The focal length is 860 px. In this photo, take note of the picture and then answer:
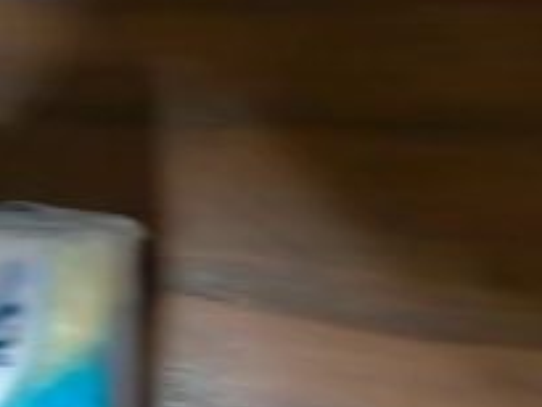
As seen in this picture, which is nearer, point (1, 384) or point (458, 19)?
point (1, 384)

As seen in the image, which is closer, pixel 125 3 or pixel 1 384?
pixel 1 384

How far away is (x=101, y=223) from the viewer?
0.124m

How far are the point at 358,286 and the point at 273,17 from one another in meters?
0.041

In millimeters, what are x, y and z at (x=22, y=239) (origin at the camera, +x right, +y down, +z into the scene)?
(-31, 4, 103)

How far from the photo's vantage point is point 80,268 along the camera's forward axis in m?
0.103

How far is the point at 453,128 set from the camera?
129 millimetres

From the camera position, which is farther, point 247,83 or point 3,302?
point 247,83

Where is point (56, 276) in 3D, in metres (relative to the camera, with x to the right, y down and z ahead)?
(-0.026, 0.009, 0.102)

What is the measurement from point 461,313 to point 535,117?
0.029 meters

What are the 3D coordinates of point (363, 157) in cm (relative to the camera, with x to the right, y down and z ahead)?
(1.2, -0.7, 12.9)

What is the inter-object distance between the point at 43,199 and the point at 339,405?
0.055 m

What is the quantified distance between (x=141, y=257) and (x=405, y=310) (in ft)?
0.129

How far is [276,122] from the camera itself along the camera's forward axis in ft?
0.418

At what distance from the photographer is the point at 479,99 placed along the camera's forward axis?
128 millimetres

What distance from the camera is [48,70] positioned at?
12.5 cm

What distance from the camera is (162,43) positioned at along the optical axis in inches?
4.93

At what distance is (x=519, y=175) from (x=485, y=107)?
11mm

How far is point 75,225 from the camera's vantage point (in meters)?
0.124

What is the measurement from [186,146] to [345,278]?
0.099 feet

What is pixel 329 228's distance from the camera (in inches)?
5.12
